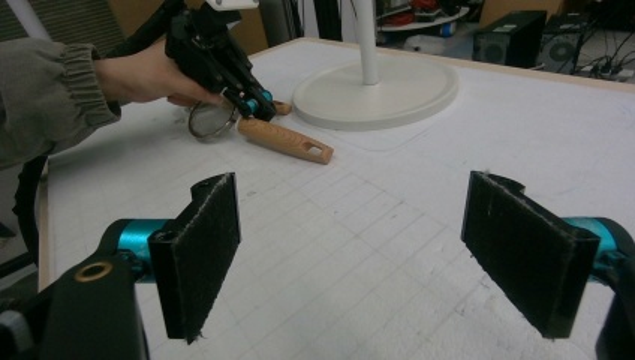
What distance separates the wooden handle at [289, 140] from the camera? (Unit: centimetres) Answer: Around 32.5 cm.
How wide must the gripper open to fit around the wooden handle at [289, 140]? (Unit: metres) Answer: Something like 0.024 m.
